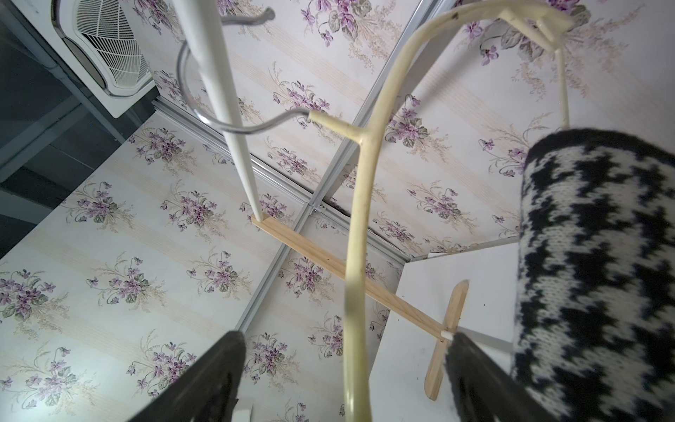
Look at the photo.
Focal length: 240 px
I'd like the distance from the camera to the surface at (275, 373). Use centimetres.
66.2 cm
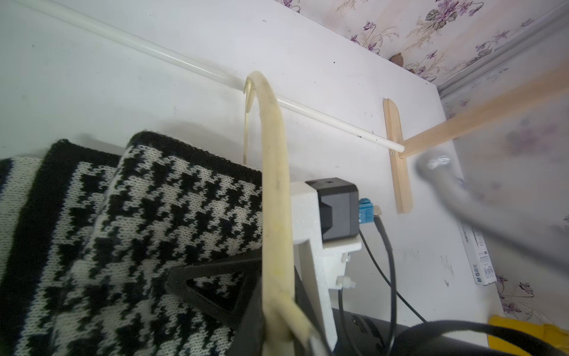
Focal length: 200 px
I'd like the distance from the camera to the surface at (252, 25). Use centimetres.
32.9 cm
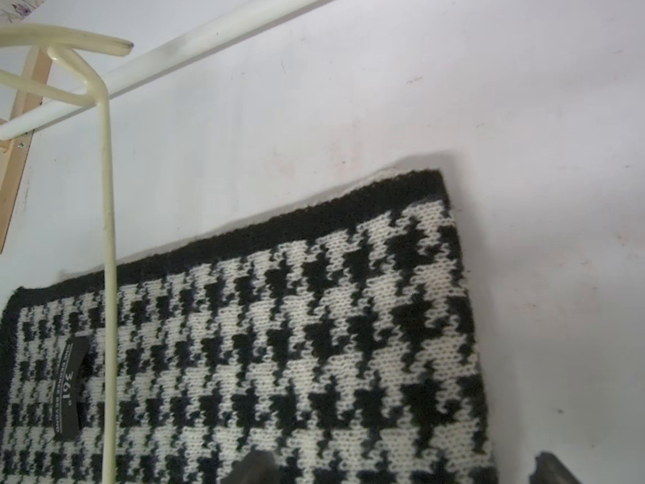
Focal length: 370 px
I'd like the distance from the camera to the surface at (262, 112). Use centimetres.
25.2 cm
